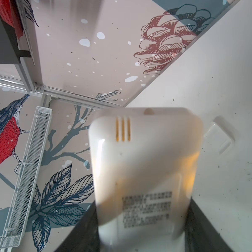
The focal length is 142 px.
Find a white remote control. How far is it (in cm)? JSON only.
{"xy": [146, 152], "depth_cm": 6.2}
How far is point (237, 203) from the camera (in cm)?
20.9
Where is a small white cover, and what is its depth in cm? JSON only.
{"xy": [218, 138], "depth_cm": 25.0}
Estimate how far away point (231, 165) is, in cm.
22.6
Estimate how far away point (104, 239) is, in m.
0.08
